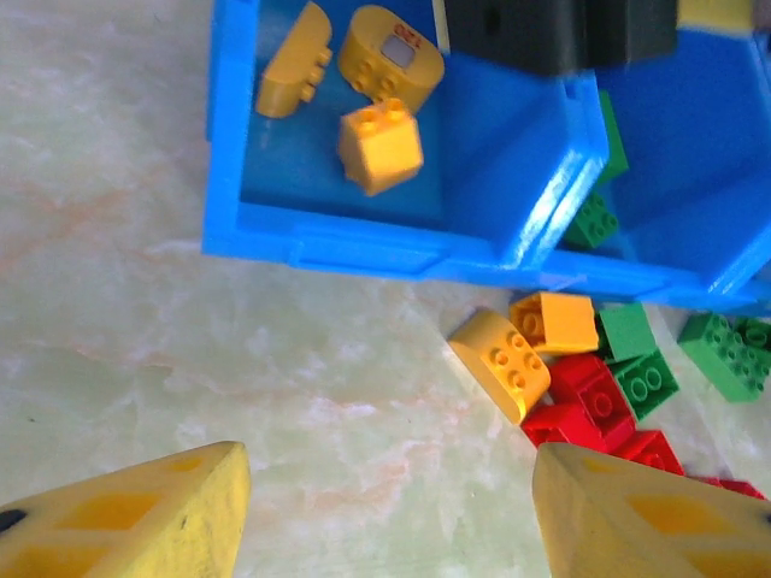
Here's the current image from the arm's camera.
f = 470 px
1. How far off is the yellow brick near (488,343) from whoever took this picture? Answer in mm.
269mm
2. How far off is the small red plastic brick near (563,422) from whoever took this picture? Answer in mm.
257mm
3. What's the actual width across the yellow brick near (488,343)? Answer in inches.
1.4in
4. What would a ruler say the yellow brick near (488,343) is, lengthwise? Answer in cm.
6.1cm
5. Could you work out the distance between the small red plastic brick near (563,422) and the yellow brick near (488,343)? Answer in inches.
2.3in
